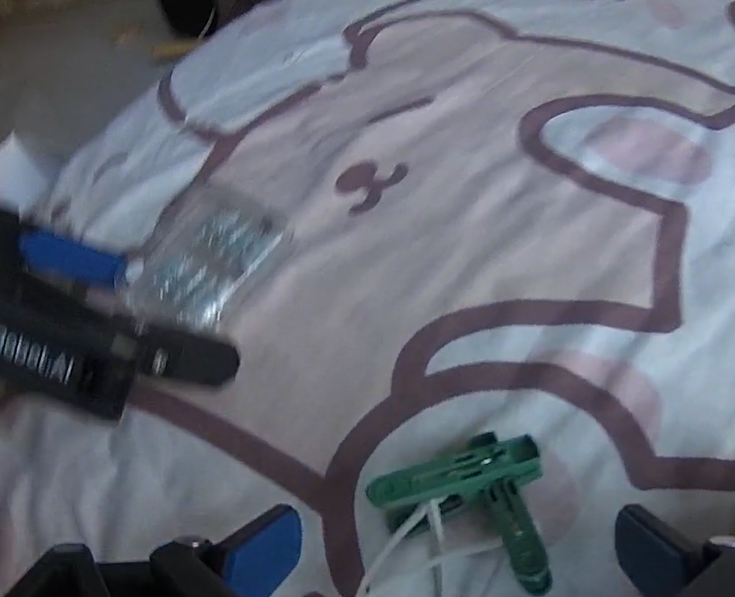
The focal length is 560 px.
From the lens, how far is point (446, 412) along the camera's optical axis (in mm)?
180

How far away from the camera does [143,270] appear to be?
0.835 feet

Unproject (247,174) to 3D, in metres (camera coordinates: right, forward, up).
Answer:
(-0.062, 0.277, 0.064)

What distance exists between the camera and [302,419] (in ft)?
0.629

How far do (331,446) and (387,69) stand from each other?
0.724ft

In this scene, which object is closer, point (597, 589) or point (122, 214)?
point (597, 589)

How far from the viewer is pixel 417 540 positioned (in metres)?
0.158

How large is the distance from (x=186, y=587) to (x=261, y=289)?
0.165m

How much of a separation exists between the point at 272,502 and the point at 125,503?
0.208ft

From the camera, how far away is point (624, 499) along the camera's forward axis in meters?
0.149

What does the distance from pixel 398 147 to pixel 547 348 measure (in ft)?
0.416

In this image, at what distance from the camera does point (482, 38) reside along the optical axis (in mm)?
309

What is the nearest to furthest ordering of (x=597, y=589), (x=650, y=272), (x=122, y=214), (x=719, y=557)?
(x=719, y=557) < (x=597, y=589) < (x=650, y=272) < (x=122, y=214)

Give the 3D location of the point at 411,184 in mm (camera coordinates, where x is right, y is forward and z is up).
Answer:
(18, 245, 51)

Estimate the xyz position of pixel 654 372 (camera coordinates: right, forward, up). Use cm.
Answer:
(9.6, 17.0, -2.3)

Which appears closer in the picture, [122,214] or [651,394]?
[651,394]

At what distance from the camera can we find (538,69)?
0.280 metres

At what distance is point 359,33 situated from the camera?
342mm

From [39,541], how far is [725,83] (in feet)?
1.340

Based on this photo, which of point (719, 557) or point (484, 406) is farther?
point (484, 406)

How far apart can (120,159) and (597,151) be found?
0.279 m

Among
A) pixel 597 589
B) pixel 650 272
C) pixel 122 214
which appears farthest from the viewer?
pixel 122 214

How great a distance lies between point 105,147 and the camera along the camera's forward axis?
345 mm
